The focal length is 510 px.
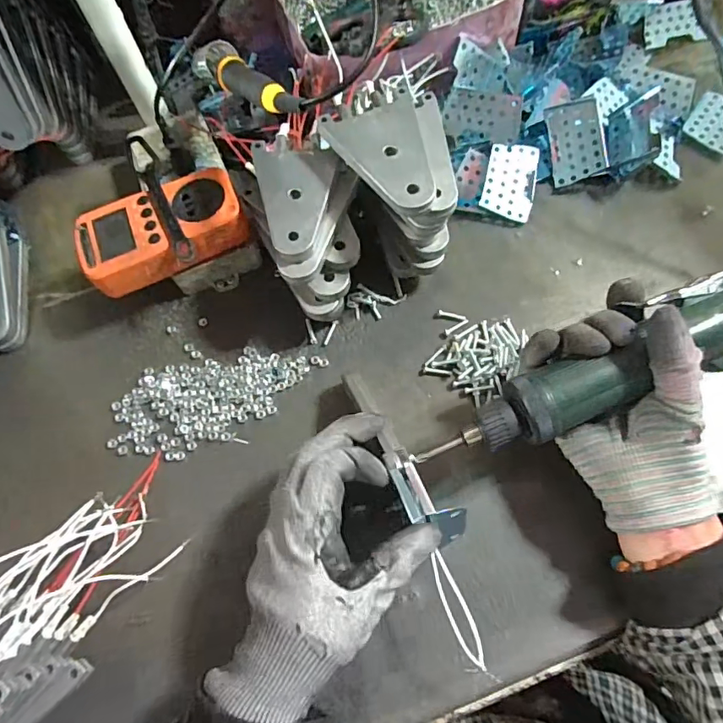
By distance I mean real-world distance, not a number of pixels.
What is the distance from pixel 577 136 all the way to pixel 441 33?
6.09 inches

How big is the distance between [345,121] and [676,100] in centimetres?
35.6

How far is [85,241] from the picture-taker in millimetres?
395

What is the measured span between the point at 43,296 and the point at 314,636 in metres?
0.40

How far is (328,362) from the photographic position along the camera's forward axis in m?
0.41

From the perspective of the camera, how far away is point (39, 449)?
40.2 cm

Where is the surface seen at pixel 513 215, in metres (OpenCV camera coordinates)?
(0.133, -0.128, 0.450)

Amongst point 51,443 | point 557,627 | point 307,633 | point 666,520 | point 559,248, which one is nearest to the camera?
point 307,633

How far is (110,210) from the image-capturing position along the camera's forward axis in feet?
1.34

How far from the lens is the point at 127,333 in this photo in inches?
17.36

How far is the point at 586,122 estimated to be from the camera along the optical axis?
1.509 ft

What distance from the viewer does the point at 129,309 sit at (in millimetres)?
451

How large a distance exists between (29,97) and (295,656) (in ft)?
1.55

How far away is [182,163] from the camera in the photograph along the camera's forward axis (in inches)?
18.19

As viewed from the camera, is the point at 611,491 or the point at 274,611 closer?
the point at 274,611

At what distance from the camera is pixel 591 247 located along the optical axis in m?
0.45

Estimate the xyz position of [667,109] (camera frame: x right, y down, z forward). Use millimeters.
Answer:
(298, -246, 499)

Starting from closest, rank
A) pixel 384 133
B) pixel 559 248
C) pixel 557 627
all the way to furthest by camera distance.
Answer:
pixel 557 627
pixel 384 133
pixel 559 248

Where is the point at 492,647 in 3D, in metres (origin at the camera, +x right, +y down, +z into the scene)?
(0.083, 0.180, 0.322)

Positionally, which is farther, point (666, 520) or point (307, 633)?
point (666, 520)

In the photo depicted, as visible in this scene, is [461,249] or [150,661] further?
[461,249]

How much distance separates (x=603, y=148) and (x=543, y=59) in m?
0.13

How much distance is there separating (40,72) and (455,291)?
1.341ft
